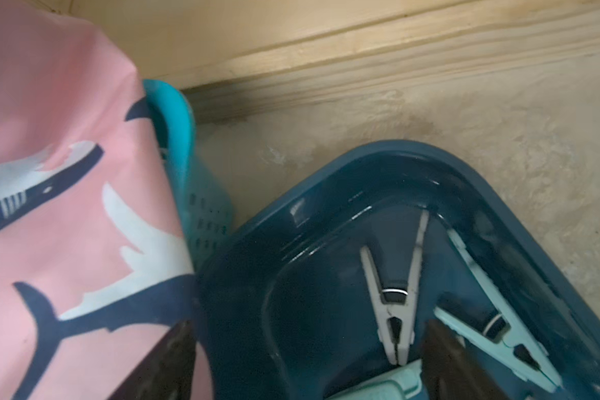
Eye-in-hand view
**Question:** Along the direction of approach, how far does the dark tray near (355,163) lie ahead of the tips in inches?
**Answer:** ~3.5 in

**Question:** How far must the arm move sideways so the gripper is aligned with the dark tray near (355,163) in inches?
**Answer:** 0.9 in right

